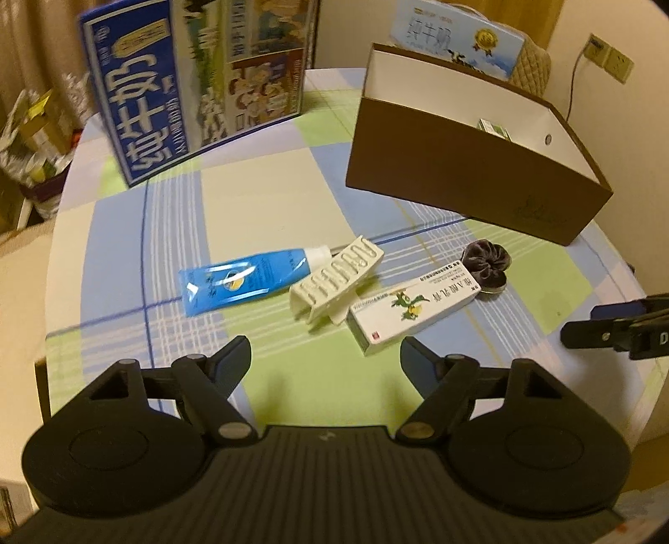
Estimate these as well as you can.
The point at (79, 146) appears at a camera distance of 0.37 m.
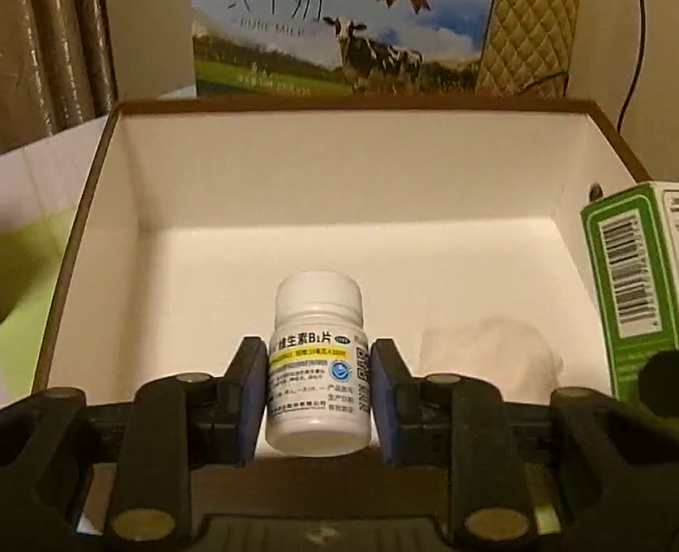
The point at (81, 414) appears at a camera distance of 0.09 m.
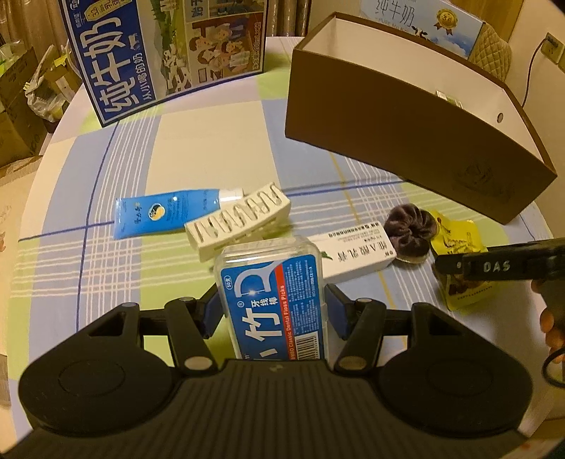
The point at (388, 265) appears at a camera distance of 0.24 m.
